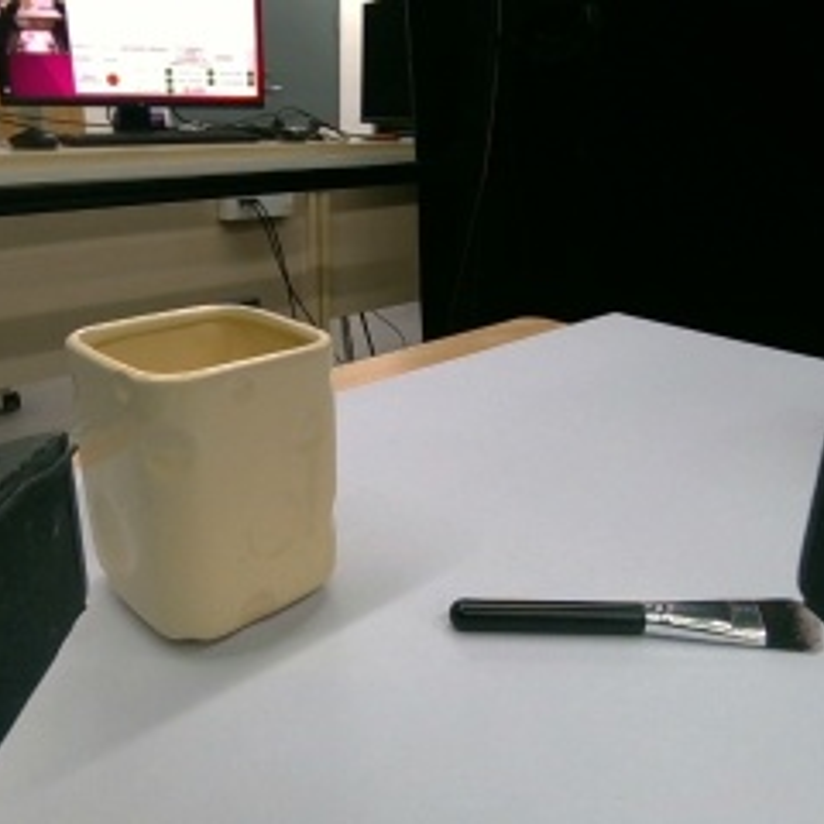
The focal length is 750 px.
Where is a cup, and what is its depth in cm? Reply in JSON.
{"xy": [200, 382], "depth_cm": 23.8}
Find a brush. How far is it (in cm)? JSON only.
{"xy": [770, 626], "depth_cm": 28.3}
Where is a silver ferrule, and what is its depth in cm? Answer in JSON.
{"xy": [726, 623], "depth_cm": 28.9}
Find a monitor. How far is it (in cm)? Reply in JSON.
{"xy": [125, 56], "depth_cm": 171.6}
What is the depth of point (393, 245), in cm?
193.5
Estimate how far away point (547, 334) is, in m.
0.67
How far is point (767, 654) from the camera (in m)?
0.28
